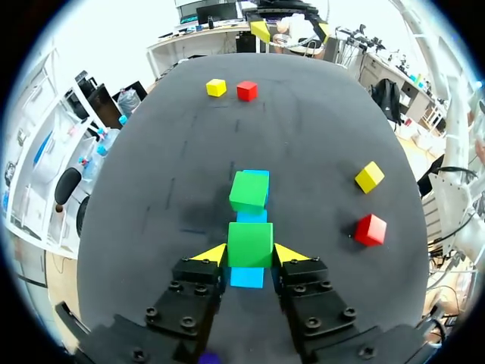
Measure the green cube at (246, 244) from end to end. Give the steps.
True span ≈ 3.2 cm
Edges: (226, 244), (273, 246)
Apparent span = √((273 − 226)² + (246 − 244)²) = 47 px
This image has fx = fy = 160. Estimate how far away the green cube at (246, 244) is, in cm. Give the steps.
Distance from the camera = focal length × true span / apparent span = 160 × 3.2 / 47 = 10.9 cm
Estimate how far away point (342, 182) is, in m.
0.206
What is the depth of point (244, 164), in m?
0.223
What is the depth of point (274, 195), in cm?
20.1
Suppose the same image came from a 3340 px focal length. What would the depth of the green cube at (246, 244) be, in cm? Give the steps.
Distance from the camera = focal length × true span / apparent span = 3340 × 3.2 / 47 = 227.4 cm
